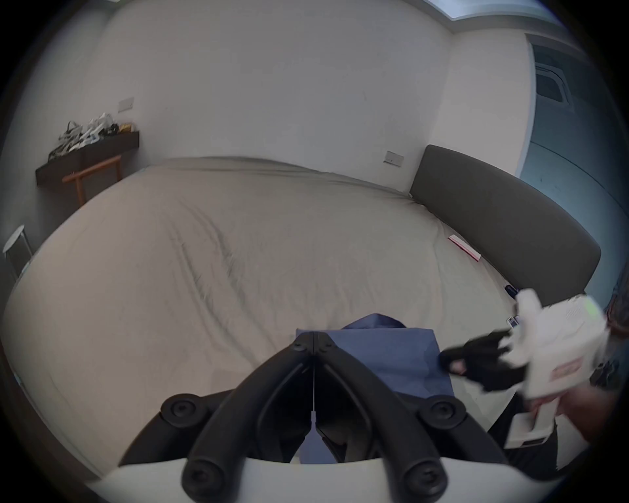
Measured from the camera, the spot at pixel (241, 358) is 209 mm away.
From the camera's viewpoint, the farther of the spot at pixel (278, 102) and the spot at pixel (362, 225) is the spot at pixel (278, 102).
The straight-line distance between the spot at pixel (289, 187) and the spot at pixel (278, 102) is 707 mm.
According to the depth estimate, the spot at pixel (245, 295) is 295 mm from the camera.
